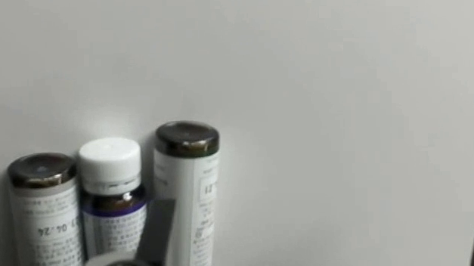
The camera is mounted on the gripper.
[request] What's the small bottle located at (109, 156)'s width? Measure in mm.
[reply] 23
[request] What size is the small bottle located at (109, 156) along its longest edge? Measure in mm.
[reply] 41
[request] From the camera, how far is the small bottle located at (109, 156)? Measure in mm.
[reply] 193
